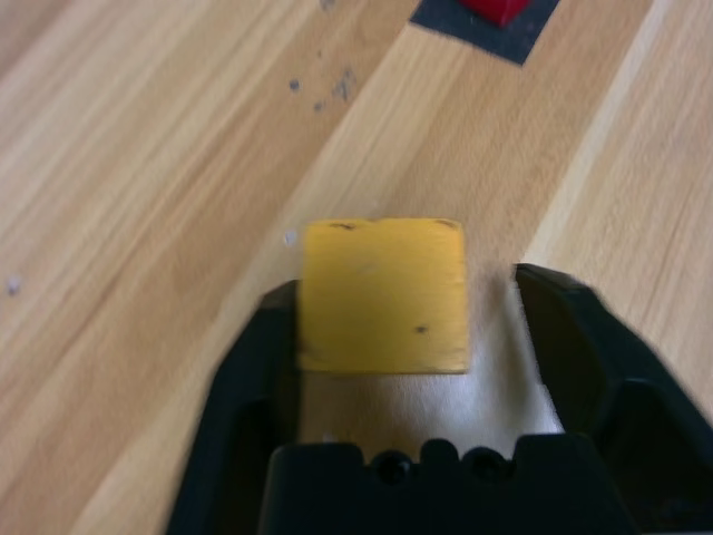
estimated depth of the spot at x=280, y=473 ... 2.4 inches
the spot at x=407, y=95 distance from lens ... 6.5 inches
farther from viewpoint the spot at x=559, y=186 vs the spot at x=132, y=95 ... the spot at x=132, y=95
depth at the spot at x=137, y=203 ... 6.2 inches
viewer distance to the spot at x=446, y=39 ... 6.7 inches
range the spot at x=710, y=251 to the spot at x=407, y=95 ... 4.5 inches
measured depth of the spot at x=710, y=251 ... 5.5 inches
